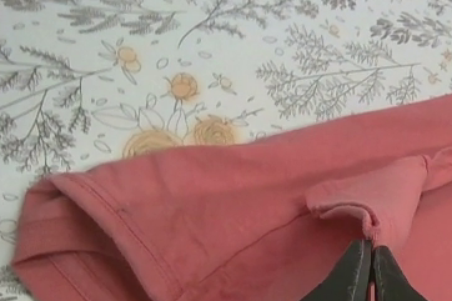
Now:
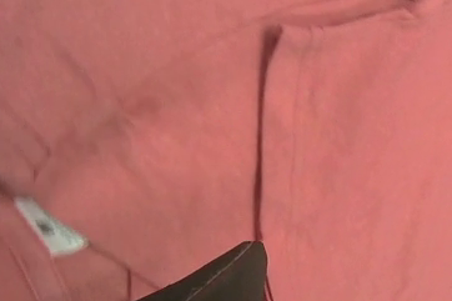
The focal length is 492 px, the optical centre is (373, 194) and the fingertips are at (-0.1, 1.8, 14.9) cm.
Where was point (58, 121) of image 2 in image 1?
[187, 271]
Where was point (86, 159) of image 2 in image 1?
[202, 297]
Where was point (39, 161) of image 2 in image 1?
[176, 294]
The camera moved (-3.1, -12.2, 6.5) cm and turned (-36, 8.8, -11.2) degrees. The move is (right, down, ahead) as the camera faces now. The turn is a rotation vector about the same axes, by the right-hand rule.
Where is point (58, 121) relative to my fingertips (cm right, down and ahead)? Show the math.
Match in image 1: (187, 271)
Lens distortion: small
Without the rotation = (187, 271) rotated by (36, -8.8, 11.2) degrees = (79, -123)
Shift in y = -123 - 121 = -244 px
Pixels from centre = -123 - 194 = -317 px
Depth = (focal length * move down - pixels from centre * move ahead) / shift = (492 * (-12.2) - (-317) * 6.5) / (-244) = (-6002.4 - (-2060.5)) / (-244) = -3941.9 / (-244) = 16.2 cm
Right of the camera ~ -10.6 cm
Down from the camera ~ -2.4 cm
Offset = (right, down, depth) - fingertips = (-10.6, -2.4, 16.2) - (-0.1, 1.8, 14.9) = (-10.5, -4.2, 1.3) cm
Between the fingers? no
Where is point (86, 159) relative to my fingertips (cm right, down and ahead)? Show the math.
Match in image 1: (202, 297)
Lens distortion: small
Without the rotation = (202, 297) rotated by (36, -8.8, 11.2) degrees = (101, -83)
Shift in y = -83 - 159 = -242 px
Pixels from centre = -83 - 194 = -277 px
Depth = (focal length * move down - pixels from centre * move ahead) / shift = (492 * (-12.2) - (-277) * 6.5) / (-242) = (-6002.4 - (-1800.5)) / (-242) = -4201.9 / (-242) = 17.4 cm
Right of the camera ~ -10.3 cm
Down from the camera ~ -1.3 cm
Offset = (right, down, depth) - fingertips = (-10.3, -1.3, 17.4) - (-0.1, 1.8, 14.9) = (-10.2, -3.1, 2.5) cm
Between the fingers? no
